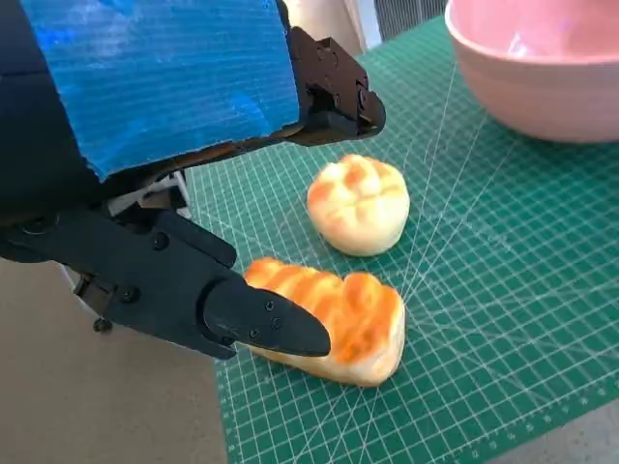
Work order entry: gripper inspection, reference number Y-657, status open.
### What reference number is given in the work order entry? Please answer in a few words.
Y-657

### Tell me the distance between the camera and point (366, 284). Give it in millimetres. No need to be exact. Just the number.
204

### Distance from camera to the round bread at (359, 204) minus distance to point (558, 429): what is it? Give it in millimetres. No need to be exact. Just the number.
80

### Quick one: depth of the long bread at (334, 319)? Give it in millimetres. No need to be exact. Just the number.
198

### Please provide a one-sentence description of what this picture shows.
A black robotic gripper with blue tape on it is positioned above a green cutting mat that holds a round bread roll, a longer loaf and a pink bowl.

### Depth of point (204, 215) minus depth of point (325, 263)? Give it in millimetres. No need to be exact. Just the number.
79

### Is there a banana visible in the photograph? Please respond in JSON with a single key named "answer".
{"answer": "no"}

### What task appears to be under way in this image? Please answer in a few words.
Picking up pieces of bread

